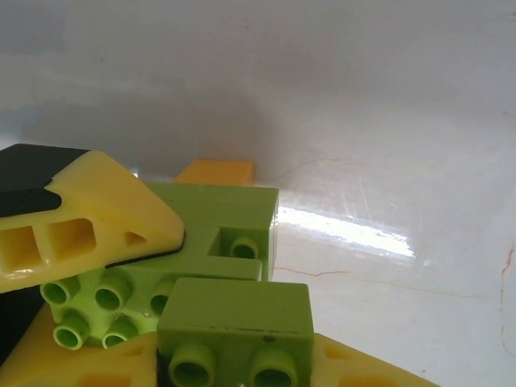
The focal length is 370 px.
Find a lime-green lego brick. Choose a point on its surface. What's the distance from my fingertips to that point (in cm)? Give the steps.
Where the fingertips would meet: at (235, 352), depth ≈ 9.4 cm
Lime-green lego brick: at (234, 338), depth ≈ 7.2 cm
Ahead = object depth − fingertip depth = 7.2 − 9.4 = -2.2 cm
Right of the fingertips ≈ 0.0 cm
Down from the fingertips ≈ -1.1 cm
Distance = √(ahead² + right² + down²) = √((-2.2)² + 0.0² + (-1.1)²) = 2.5 cm
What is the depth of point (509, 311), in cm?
19.0
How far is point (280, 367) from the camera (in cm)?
6.9
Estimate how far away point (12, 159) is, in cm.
10.3
